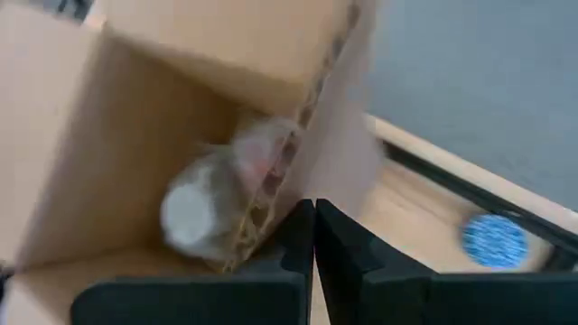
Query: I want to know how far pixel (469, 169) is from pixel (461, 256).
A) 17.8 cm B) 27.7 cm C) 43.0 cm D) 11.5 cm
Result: D)
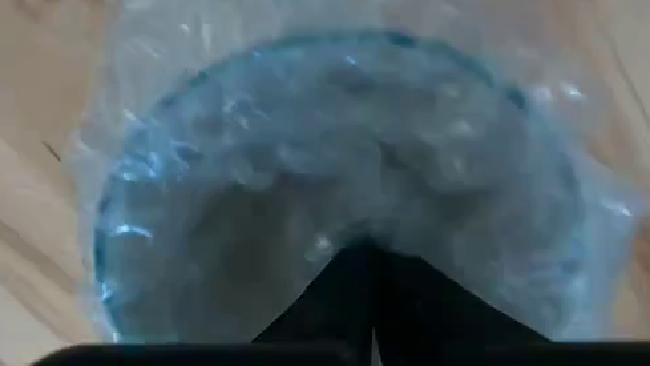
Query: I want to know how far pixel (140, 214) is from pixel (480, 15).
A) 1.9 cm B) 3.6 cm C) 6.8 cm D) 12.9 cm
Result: D)
